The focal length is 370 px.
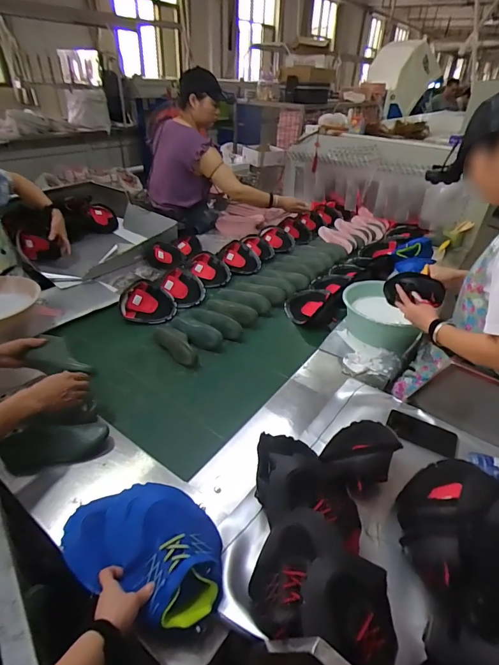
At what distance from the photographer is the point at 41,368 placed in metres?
1.107

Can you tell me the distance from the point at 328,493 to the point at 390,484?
0.680 feet

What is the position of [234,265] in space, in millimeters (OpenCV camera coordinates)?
(-72, -320, 1764)

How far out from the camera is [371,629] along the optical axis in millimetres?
513

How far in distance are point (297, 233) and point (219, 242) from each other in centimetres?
47.8

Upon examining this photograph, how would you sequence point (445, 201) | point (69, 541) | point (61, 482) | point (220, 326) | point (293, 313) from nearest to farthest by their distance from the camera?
point (69, 541) < point (61, 482) < point (220, 326) < point (293, 313) < point (445, 201)

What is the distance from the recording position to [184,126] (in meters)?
1.825

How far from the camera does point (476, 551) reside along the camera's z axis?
22.43 inches

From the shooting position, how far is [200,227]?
2035 mm

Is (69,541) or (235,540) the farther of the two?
(235,540)

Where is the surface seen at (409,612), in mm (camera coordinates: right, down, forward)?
(269, 471, 616)

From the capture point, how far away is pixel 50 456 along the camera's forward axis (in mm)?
921

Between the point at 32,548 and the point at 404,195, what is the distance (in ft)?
7.773

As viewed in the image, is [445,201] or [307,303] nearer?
[307,303]

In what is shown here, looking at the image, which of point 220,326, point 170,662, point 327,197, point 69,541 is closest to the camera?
point 170,662

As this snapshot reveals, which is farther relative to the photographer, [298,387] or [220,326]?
[220,326]

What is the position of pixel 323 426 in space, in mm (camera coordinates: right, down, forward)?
(195, 247, 962)

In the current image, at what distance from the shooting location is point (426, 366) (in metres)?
1.125

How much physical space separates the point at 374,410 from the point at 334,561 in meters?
0.542

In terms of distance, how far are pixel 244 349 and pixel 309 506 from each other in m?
0.710

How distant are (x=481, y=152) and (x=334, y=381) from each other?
683 mm

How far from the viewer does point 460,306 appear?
38.99 inches

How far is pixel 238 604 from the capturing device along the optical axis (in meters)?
0.623
